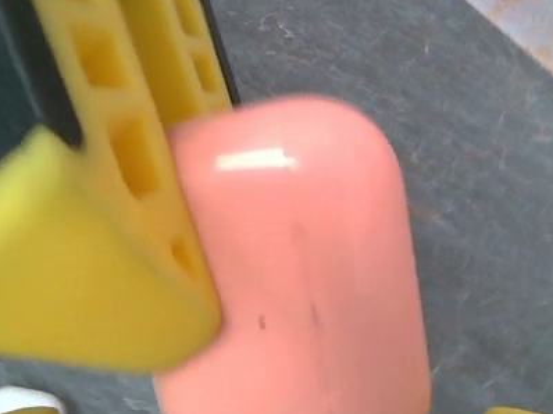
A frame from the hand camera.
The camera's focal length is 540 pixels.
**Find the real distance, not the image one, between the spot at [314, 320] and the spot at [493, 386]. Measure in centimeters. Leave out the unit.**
32.9

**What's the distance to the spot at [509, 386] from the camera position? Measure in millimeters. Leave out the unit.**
356

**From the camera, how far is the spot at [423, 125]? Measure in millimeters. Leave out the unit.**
477

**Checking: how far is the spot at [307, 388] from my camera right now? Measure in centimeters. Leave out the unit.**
7.7

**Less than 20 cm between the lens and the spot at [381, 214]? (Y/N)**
Y.

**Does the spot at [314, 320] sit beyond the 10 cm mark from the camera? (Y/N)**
N.

